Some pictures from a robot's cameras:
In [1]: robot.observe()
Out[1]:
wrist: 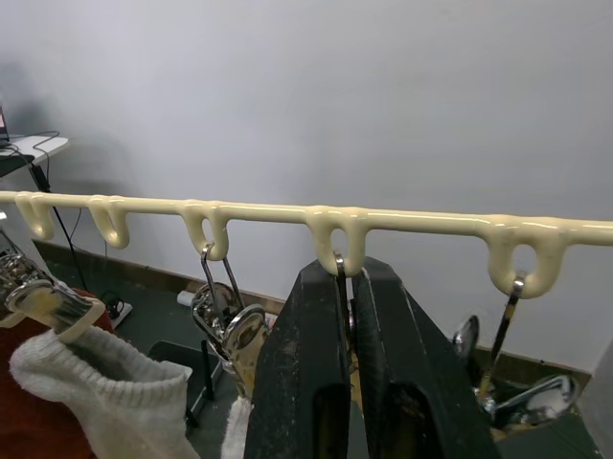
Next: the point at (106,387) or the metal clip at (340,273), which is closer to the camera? metal clip at (340,273)
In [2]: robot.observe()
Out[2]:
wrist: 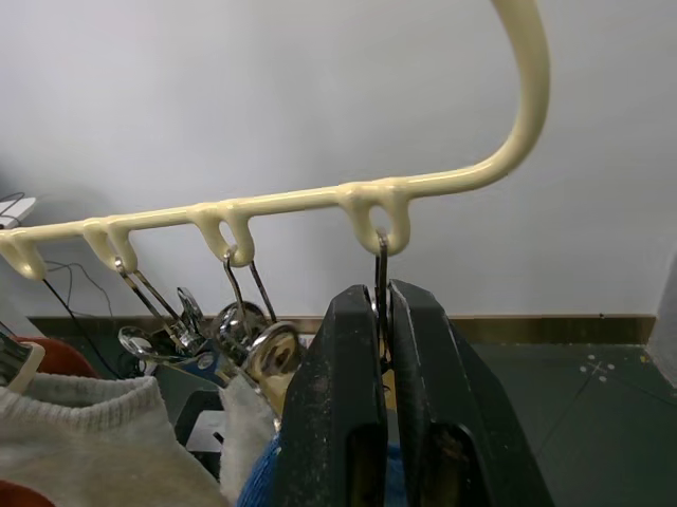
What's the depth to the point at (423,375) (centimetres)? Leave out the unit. 6.7
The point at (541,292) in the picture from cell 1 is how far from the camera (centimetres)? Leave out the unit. 8.9
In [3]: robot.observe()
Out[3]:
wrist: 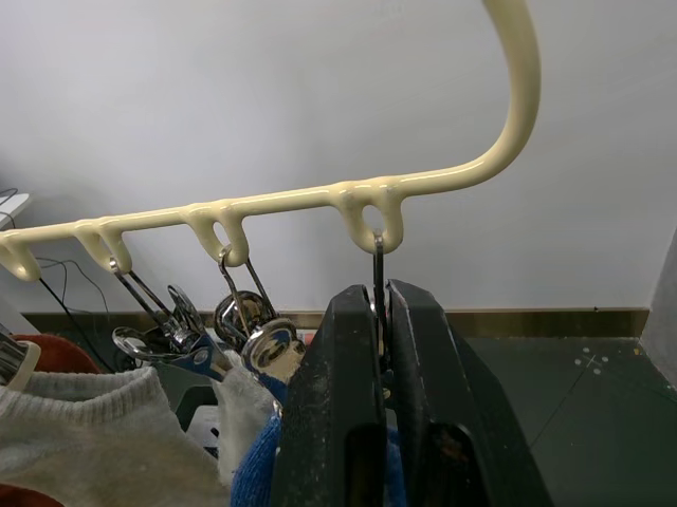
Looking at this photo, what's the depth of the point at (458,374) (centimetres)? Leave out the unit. 6.7
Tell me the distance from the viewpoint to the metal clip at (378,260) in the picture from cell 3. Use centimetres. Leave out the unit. 11.4
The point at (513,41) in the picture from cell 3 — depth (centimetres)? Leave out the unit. 8.1
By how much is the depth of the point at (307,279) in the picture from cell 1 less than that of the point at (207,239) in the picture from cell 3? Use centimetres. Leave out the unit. 6.2
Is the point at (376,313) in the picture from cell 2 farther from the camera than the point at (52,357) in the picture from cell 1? nope
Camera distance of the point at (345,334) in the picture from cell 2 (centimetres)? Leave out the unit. 7.6
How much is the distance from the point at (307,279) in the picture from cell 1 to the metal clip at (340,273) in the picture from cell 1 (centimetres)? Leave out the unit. 0.9
